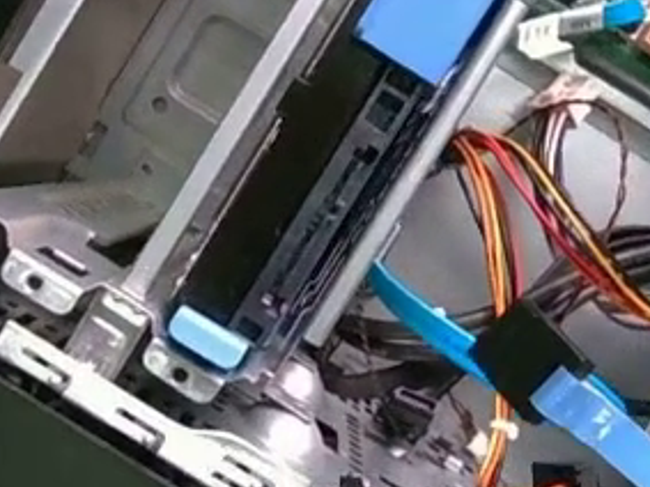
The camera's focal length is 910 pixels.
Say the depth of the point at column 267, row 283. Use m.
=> 0.195
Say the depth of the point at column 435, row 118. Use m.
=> 0.198
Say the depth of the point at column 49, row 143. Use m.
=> 0.290
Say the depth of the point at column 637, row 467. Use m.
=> 0.150
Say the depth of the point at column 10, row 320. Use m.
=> 0.181
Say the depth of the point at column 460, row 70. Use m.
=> 0.197
